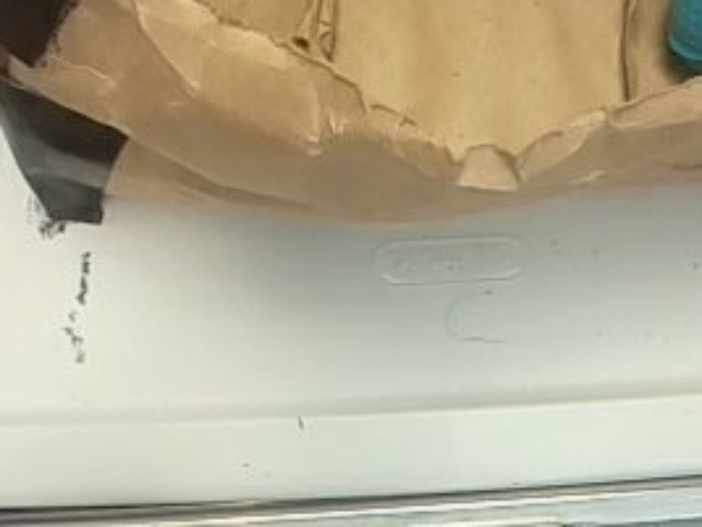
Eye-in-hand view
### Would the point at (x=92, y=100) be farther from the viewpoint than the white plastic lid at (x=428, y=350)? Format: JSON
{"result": false}

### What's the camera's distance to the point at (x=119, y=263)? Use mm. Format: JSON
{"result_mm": 282}

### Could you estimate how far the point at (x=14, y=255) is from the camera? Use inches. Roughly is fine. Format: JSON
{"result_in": 11}

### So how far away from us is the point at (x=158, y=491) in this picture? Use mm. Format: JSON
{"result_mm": 273}

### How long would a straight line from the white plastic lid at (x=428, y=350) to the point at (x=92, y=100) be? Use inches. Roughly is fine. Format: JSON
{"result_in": 6}

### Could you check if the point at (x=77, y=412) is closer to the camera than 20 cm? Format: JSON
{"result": false}

